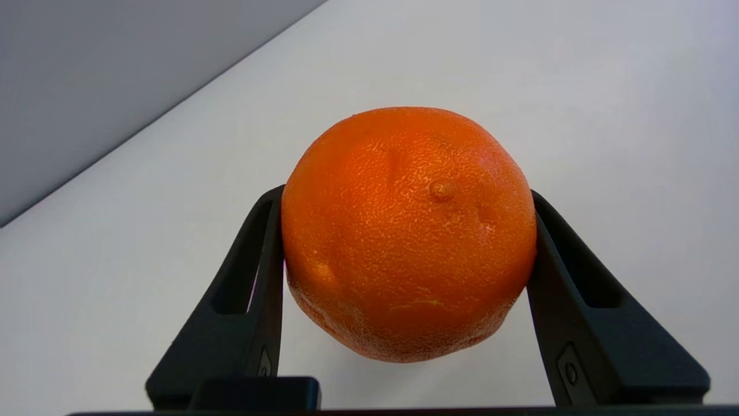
To grasp the orange near (409, 217), the gripper must open about 6 centimetres.
The distance from the camera to the orange near (409, 217) is 8 centimetres.
